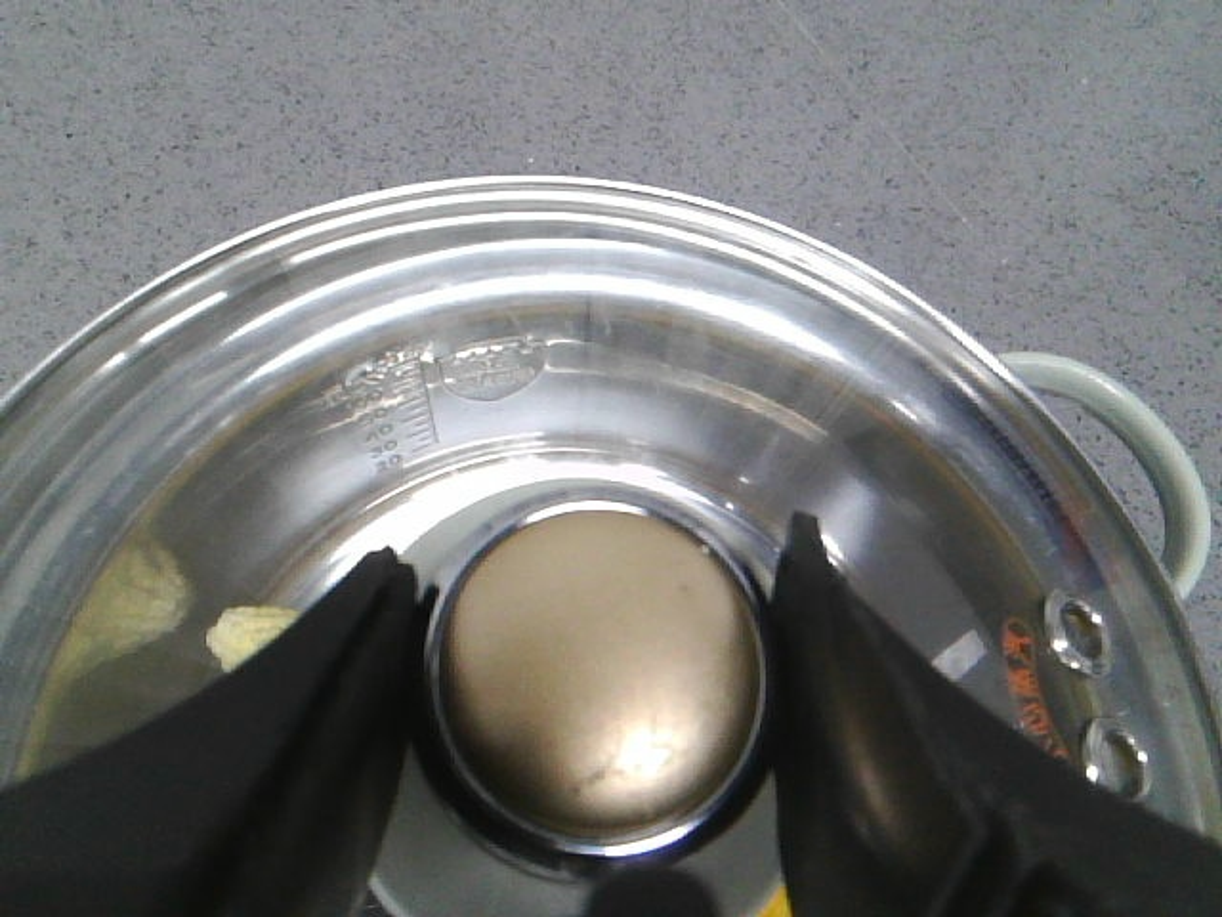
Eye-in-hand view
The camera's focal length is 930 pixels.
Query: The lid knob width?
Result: 3.7 centimeters
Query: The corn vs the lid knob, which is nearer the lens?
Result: the lid knob
